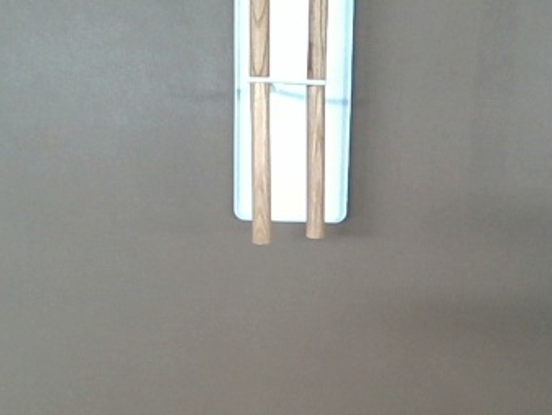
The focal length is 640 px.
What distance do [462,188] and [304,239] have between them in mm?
156

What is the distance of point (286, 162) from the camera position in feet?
1.919

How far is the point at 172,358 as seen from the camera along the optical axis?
63.2cm

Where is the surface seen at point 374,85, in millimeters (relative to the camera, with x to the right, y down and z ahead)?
(91, -110, 581)

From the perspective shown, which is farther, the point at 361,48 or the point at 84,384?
the point at 84,384

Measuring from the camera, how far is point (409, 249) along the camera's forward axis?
0.595m

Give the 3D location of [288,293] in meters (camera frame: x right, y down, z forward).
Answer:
(0.013, 0.084, 0.612)

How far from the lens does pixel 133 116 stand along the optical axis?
0.608 m

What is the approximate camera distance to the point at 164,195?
614mm

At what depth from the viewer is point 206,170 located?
0.606 meters

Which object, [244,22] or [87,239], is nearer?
[244,22]

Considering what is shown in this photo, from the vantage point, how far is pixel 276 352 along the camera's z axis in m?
0.620

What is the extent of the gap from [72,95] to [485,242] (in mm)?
411

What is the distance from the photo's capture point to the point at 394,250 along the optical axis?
597 millimetres

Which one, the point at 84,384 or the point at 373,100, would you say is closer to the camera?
the point at 373,100

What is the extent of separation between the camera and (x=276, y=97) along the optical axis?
1.902 feet

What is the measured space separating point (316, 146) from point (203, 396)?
296 millimetres

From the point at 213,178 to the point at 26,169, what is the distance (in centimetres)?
18.0

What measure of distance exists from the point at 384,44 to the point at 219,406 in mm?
384

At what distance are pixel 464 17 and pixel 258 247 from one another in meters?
0.281

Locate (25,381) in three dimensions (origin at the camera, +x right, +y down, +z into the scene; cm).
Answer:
(-25.6, 17.8, 65.0)
